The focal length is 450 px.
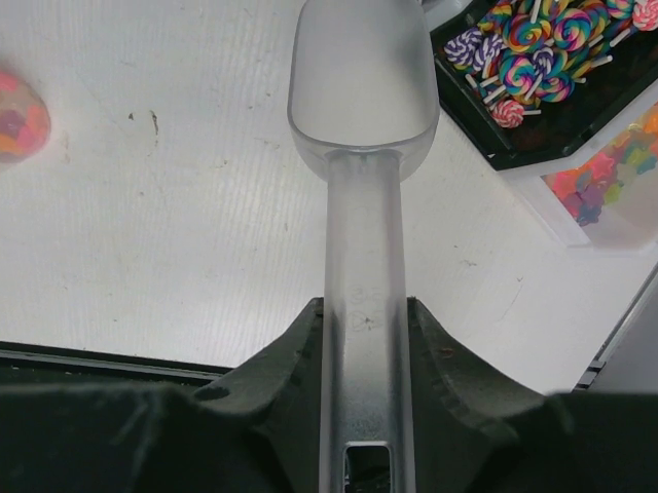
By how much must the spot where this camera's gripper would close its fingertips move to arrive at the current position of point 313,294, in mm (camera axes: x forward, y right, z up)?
(276, -27, -26)

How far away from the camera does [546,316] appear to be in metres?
0.454

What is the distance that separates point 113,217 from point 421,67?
30.3 cm

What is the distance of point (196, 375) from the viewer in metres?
0.465

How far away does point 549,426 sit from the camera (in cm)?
3.2

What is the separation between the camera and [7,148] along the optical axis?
0.302 meters

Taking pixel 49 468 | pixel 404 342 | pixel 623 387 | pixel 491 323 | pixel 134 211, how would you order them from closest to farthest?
pixel 49 468
pixel 404 342
pixel 134 211
pixel 491 323
pixel 623 387

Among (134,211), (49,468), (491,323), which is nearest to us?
(49,468)

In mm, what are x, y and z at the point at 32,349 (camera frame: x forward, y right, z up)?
(440, -277, -97)

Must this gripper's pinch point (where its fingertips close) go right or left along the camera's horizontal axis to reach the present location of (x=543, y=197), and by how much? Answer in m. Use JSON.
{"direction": "right", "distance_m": 0.158}

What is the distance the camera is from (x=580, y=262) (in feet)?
1.388

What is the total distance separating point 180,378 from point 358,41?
0.404 m

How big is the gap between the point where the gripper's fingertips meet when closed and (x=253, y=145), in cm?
23.9

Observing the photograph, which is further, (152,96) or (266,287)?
(266,287)

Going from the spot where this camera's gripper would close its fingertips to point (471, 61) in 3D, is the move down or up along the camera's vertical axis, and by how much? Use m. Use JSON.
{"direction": "up", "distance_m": 0.148}

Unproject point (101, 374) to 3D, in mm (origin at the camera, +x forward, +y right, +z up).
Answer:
(458, -224, -127)

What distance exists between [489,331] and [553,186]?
0.597 feet

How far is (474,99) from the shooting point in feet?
0.973

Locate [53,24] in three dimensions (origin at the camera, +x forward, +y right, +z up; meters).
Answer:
(0.312, -0.181, 0.147)

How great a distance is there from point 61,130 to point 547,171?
35.6cm

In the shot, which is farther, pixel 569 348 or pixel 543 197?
pixel 569 348

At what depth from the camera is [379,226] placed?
137 millimetres

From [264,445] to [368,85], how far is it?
13.4 cm

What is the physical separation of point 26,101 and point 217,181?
0.131 m

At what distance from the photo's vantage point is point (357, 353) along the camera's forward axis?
124mm

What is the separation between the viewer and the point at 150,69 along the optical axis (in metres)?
0.327

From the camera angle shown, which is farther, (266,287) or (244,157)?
(266,287)
